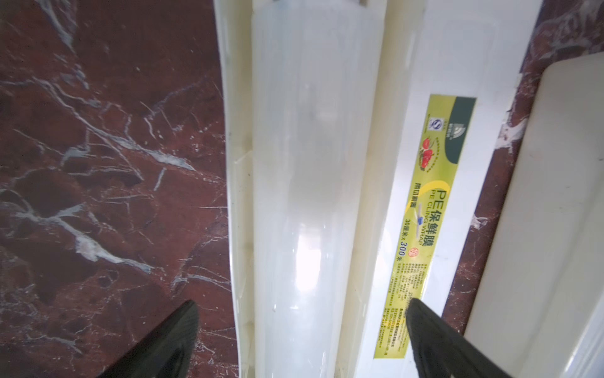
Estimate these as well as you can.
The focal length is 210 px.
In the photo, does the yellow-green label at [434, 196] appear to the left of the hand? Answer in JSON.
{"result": false}
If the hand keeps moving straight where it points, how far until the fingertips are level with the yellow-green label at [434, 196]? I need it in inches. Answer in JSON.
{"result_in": 2.7}
